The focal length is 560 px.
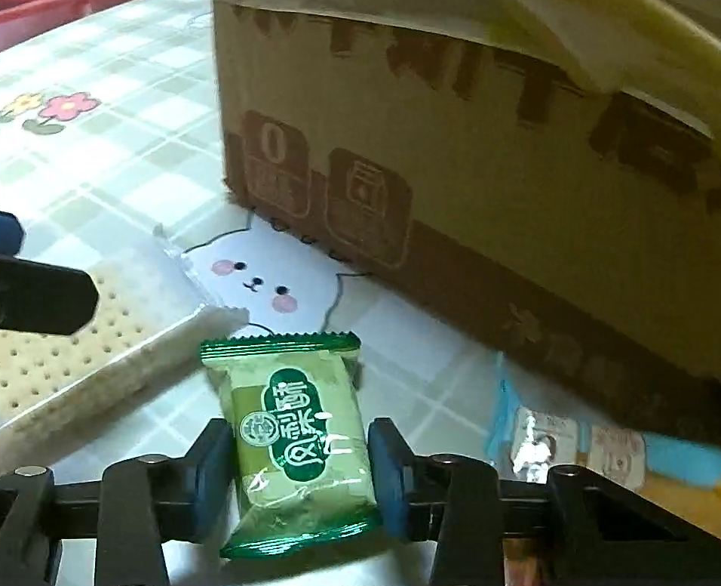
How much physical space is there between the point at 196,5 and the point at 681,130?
1.570ft

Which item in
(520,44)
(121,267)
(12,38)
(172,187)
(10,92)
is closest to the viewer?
(520,44)

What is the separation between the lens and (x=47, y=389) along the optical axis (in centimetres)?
15.6

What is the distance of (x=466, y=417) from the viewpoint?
18.6 cm

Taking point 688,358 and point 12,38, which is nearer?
point 688,358

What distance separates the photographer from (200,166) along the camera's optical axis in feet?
0.906

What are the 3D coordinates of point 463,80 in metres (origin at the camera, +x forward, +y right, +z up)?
(0.150, 0.030, 0.060)

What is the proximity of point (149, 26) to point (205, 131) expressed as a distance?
0.680 ft

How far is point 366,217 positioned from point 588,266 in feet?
0.279

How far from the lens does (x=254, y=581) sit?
0.134 metres

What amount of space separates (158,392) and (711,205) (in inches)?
7.04

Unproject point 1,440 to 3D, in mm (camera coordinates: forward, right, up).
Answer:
(144, -110, -46)

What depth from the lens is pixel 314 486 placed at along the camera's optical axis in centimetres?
12.9

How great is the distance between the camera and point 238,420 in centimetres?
14.0

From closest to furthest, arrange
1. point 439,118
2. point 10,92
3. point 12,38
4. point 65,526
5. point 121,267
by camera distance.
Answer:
point 65,526 < point 439,118 < point 121,267 < point 10,92 < point 12,38

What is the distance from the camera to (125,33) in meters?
0.414

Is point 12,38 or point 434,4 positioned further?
point 12,38

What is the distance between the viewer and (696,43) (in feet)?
0.333

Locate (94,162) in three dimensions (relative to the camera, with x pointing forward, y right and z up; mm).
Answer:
(274, -142, 72)

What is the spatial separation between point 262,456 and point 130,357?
0.213 ft

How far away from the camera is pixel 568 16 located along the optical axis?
0.391ft

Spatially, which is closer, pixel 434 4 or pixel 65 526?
pixel 65 526

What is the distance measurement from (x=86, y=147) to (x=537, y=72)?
0.251m
